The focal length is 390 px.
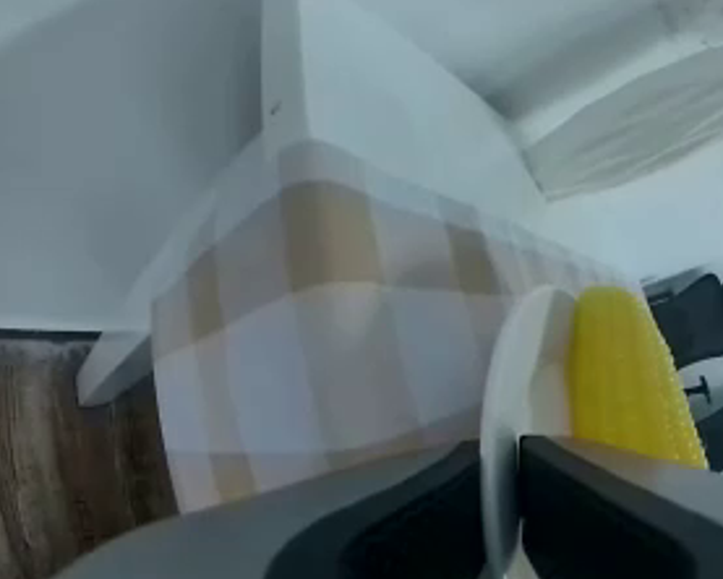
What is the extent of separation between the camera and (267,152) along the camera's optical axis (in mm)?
127

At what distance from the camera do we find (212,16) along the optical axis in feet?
0.585

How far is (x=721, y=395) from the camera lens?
5.364 feet

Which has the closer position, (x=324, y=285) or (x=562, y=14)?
(x=324, y=285)

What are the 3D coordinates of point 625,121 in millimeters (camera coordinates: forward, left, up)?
(204, -168, 113)

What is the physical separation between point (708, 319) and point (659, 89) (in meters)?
2.176

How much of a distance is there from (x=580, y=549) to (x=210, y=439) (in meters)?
0.130

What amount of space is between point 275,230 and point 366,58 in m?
0.090

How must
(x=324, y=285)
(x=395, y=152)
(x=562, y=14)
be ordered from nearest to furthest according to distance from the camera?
(x=324, y=285), (x=395, y=152), (x=562, y=14)

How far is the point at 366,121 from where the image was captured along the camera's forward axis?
0.137 metres

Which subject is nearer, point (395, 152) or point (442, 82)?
point (395, 152)

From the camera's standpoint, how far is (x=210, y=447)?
150 millimetres

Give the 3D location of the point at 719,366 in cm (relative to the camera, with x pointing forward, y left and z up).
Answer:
(165.6, -202.5, -51.8)

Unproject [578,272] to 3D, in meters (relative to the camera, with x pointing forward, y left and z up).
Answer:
(0.266, -0.162, 0.011)

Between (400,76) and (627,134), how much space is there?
0.161m

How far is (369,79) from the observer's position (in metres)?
0.148

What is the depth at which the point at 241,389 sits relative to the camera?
0.425 ft

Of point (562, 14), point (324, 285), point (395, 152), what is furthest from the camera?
point (562, 14)

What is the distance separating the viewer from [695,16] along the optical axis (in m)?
0.172

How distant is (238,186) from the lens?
139 mm

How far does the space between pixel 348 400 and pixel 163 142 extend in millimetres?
236

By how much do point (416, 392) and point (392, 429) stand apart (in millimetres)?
13
